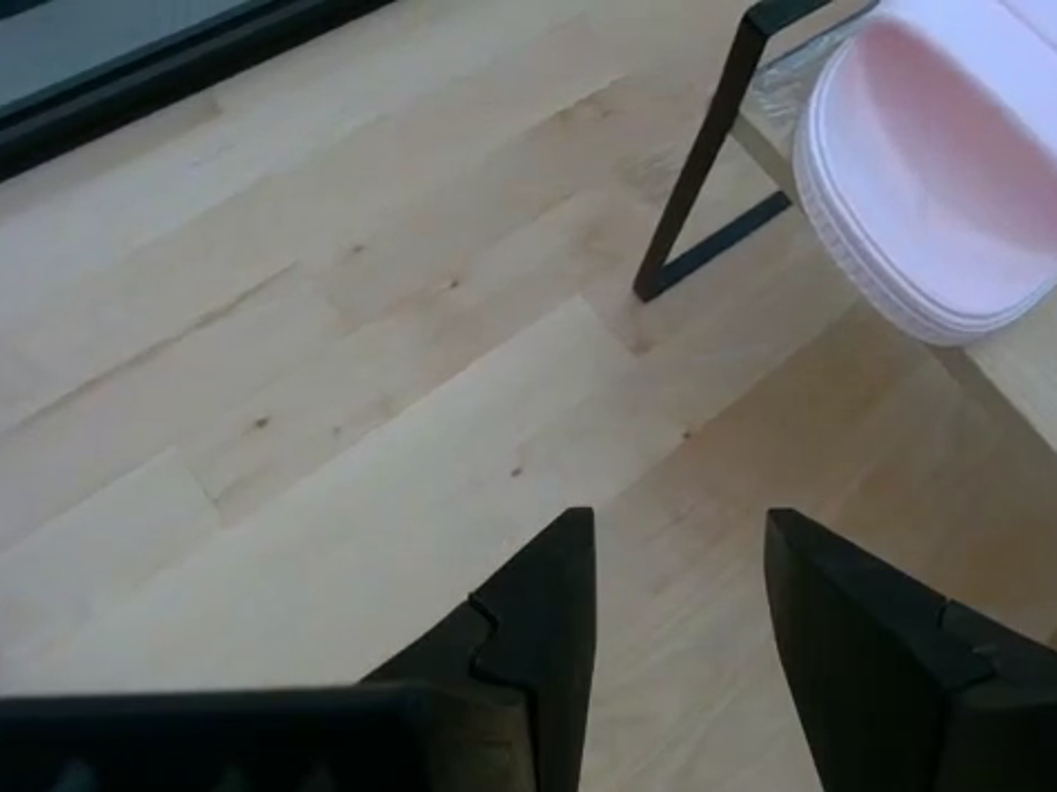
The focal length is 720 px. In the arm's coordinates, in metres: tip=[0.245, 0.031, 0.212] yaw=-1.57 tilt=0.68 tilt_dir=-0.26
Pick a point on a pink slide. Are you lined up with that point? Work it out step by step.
Pink slide: pixel (1002, 112)
Where the gripper would land if lowered straight down: (536, 601)
Gap right in the picture ≈ 0.104 m
Gap up in the picture ≈ 0.120 m
Picture right, in the arm's axes = (cos(yaw), sin(yaw)) = (cos(-1.57), sin(-1.57)) = (0.001, -1.000)
Picture up, in the arm's axes = (-sin(yaw), cos(yaw)) = (1.000, 0.001)
Move = gap right · picture right + gap up · picture up = 0.104 · (0.001, -1.000) + 0.120 · (1.000, 0.001) = (0.120, -0.104) m
Goal = tip + move = (0.245, 0.031) + (0.120, -0.104) = (0.365, -0.073) m
Distance to move = √(0.120² + (-0.104)²) = 0.159 m
Lined up (within 0.02 m)? 0.159 ≥ 0.02, so no
